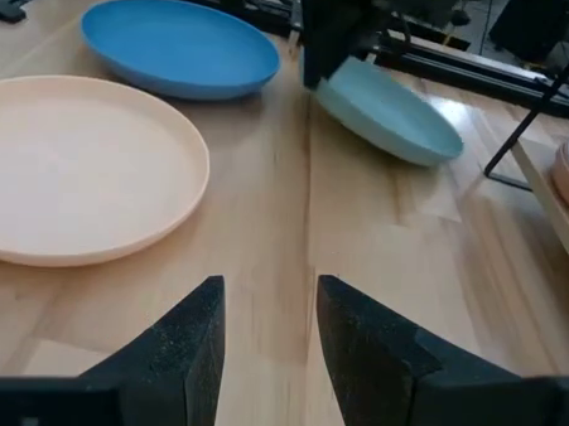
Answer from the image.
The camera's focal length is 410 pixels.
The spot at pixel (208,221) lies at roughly 27 centimeters from the camera.
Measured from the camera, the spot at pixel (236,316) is 22 centimeters away.
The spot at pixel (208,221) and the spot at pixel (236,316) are 7 centimeters apart.
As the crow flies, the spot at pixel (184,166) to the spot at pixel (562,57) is 390 centimeters.
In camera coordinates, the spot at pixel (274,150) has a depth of 35 centimeters.
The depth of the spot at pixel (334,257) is 28 centimeters.
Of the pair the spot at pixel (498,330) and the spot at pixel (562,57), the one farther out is the spot at pixel (562,57).
